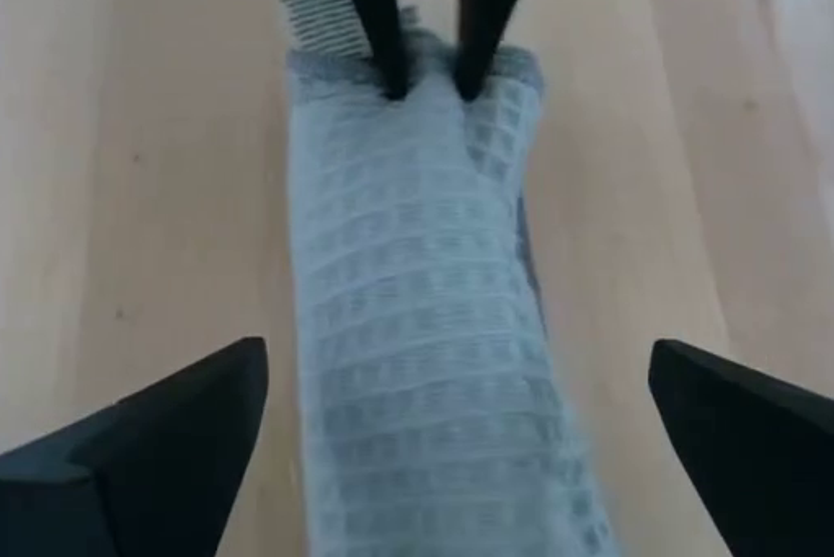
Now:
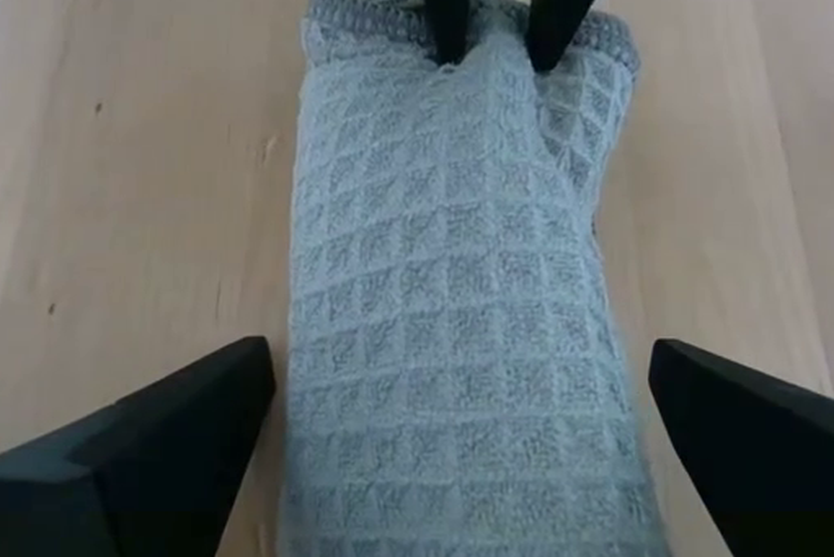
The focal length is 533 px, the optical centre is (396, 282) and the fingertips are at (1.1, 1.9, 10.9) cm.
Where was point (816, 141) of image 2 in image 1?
[713, 135]
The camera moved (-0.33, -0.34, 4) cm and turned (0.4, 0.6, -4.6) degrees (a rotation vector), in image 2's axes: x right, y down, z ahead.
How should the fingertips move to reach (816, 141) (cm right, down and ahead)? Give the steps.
Same point in image 1: (713, 135)
Lens distortion: small
With the camera's turn undone = (713, 135) rotated by (-0.4, -0.6, 4.6) degrees = (715, 165)
Parallax in x = 715 - 816 = -101 px
Pixels from centre = 715 - 396 = 319 px
Depth = (focal length * move right - pixels from centre * move ahead) / parallax = (533 * (-0.33) - 319 * 4) / (-101) = (-175.89 - 1276) / (-101) = -1451.89 / (-101) = 14.4 cm
Right of the camera ~ 11.5 cm
Down from the camera ~ -3.9 cm
From the fingertips = (right, down, depth) - fingertips = (11.5, -3.9, 14.4) - (1.1, 1.9, 10.9) = (10.4, -5.8, 3.5) cm
Between the fingers? no
